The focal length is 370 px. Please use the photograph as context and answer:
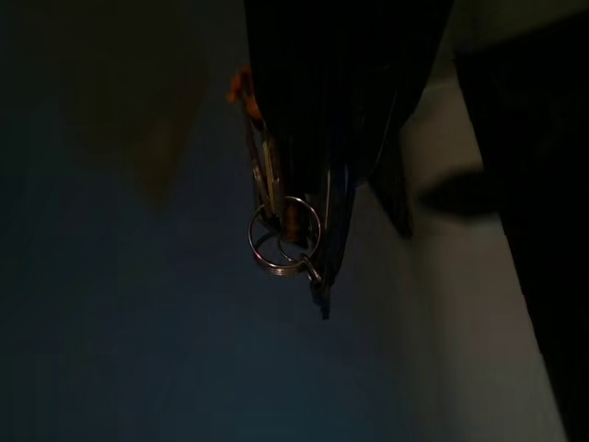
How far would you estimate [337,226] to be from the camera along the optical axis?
9.1 centimetres

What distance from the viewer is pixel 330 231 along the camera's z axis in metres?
0.093

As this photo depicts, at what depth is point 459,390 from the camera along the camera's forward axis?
33.00 inches

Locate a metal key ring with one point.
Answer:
(283, 237)
